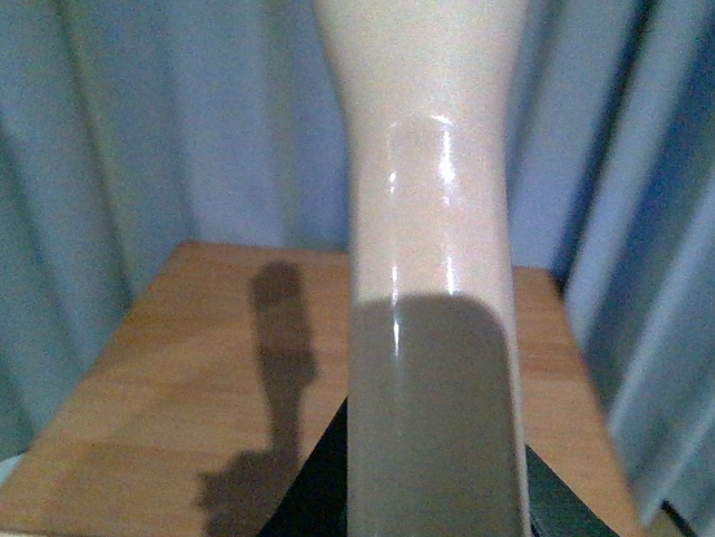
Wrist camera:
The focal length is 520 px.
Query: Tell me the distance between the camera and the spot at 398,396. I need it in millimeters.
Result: 67 millimeters.
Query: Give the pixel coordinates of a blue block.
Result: This image doesn't seem to have a blue block in it.
